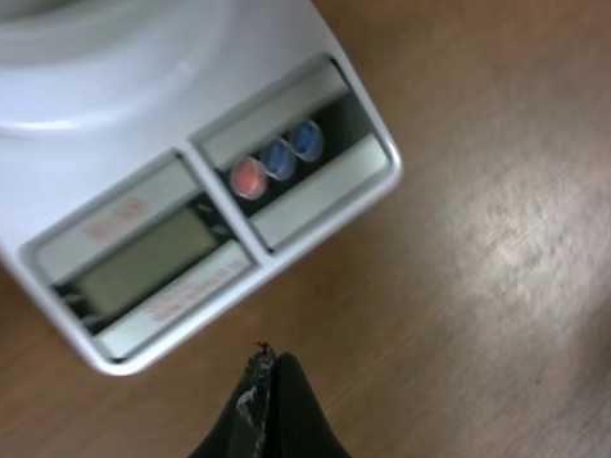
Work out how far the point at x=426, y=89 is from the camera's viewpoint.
about 207 mm

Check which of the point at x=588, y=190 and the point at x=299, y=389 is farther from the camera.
the point at x=588, y=190

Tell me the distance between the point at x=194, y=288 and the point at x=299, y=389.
about 98 mm

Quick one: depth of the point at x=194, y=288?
about 162 mm

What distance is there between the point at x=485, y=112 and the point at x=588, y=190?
about 72 mm

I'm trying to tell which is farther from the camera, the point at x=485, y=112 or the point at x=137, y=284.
the point at x=485, y=112

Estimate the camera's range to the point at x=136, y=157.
about 153 mm

